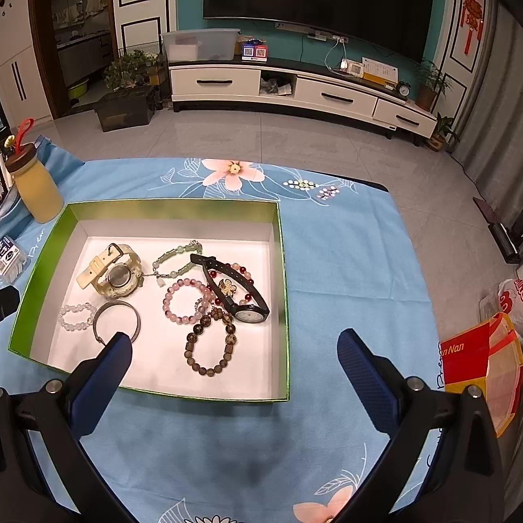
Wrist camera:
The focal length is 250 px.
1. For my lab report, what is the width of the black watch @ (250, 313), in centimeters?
3.8 centimeters
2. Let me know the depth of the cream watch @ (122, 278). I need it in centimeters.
27.3 centimeters
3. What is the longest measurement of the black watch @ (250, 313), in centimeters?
9.6 centimeters
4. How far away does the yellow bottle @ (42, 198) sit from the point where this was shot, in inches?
12.5 inches
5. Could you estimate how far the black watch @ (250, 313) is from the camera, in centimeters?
25.1 centimeters
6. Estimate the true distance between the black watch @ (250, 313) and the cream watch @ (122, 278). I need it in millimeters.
155 millimeters
